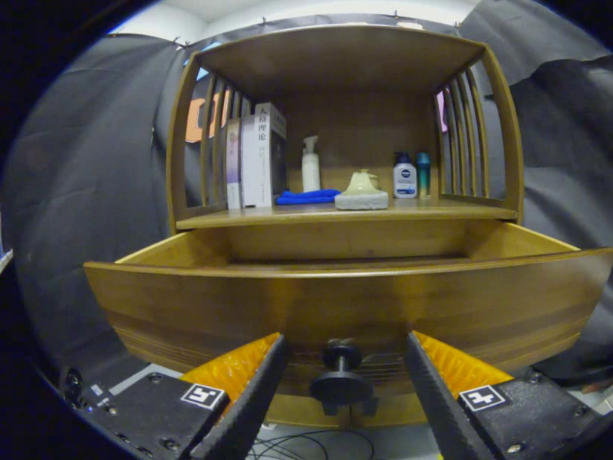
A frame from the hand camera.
Query: Hey, which is nearer the camera, the point at (x=207, y=234) or the point at (x=419, y=94)?
Result: point at (x=207, y=234)
Query: Depth estimate for the point at (x=238, y=187), please. Use cm.
Result: 52.0
Query: what depth is the point at (x=174, y=184) at
Use cm.
Result: 34.9
